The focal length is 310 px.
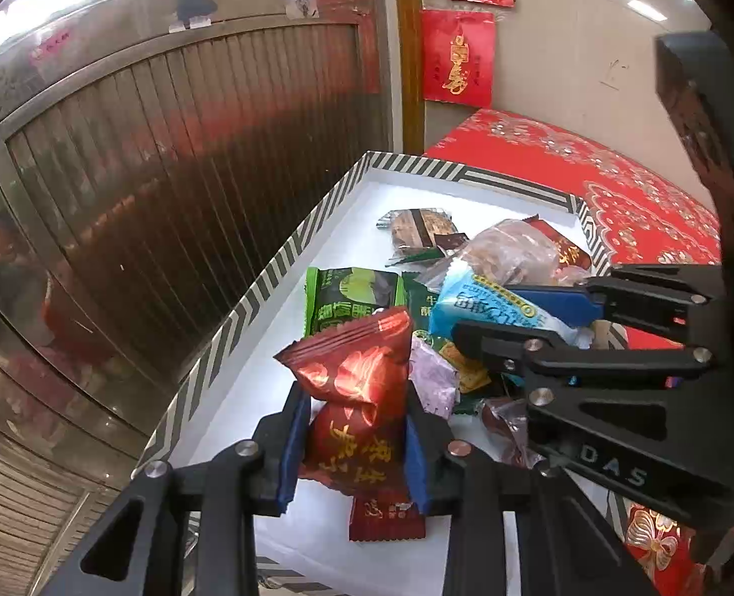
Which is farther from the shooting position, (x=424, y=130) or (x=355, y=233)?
(x=424, y=130)

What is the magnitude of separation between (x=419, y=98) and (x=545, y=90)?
0.321m

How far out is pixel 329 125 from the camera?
0.508 m

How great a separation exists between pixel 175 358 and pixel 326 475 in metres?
0.386

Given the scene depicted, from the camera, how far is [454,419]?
14.6cm

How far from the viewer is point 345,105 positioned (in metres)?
0.522

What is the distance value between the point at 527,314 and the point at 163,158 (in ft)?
1.229

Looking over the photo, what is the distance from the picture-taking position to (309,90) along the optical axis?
0.424 metres

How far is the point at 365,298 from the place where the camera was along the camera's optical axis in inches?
6.60

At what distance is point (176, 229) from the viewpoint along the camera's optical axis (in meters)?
0.323

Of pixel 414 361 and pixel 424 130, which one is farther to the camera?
pixel 424 130

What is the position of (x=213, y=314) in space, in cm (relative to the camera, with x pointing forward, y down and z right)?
(42.8, 2.4, -23.3)

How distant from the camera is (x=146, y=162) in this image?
0.825 feet

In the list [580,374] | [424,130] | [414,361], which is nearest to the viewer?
[580,374]

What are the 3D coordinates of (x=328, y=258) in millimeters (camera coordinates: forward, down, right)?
(230, -30, -29)

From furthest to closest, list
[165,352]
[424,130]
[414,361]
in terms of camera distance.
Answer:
1. [424,130]
2. [165,352]
3. [414,361]

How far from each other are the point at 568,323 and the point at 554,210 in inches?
7.32

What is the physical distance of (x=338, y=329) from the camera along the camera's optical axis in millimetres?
111

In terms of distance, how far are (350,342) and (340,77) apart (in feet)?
1.861

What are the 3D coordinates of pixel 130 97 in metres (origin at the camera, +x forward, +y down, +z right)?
(0.195, -0.213, -0.239)

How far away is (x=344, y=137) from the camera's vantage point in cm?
56.7

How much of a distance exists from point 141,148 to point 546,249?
0.379 m

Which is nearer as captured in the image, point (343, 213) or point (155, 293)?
point (343, 213)
